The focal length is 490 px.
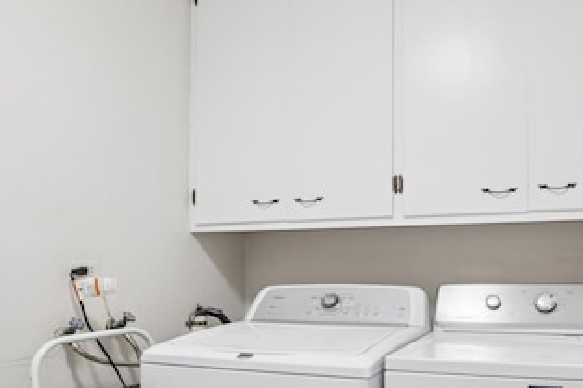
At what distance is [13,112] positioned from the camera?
5.90ft

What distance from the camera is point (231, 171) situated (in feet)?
7.55

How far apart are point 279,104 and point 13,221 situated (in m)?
1.03

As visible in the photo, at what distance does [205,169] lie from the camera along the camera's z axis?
2.37 metres

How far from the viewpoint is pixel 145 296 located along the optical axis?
2.14 m

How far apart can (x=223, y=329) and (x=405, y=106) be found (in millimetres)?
1122

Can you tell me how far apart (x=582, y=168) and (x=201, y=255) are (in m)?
1.70

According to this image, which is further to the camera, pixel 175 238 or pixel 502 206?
pixel 175 238

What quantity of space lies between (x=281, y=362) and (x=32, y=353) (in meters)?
0.83

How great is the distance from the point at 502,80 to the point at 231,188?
1.22 m

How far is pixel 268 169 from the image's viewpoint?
2200 millimetres

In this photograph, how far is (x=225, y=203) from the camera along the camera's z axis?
7.54ft

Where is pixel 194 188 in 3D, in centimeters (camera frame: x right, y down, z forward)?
(-41, -1, 240)

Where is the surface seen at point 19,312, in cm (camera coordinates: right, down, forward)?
(-83, 39, 172)

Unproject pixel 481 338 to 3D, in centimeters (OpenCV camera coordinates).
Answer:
(69, 52, 164)

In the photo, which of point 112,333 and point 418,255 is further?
point 418,255

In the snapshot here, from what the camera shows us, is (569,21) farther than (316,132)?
No

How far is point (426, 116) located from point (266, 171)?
73 cm

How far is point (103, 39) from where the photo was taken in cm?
211

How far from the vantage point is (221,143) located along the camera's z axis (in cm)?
233

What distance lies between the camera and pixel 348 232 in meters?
2.40
